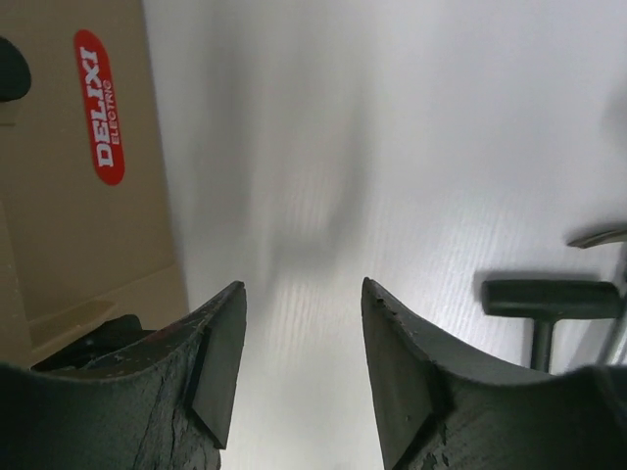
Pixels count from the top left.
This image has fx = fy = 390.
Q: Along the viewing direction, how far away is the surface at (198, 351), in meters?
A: 0.088
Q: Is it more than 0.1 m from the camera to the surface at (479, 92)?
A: yes
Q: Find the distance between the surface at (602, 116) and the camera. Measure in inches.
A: 8.6
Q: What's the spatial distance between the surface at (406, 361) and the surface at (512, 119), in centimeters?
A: 19.9
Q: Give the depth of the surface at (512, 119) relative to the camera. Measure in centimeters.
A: 22.6
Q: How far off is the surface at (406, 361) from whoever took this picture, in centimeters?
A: 8.3
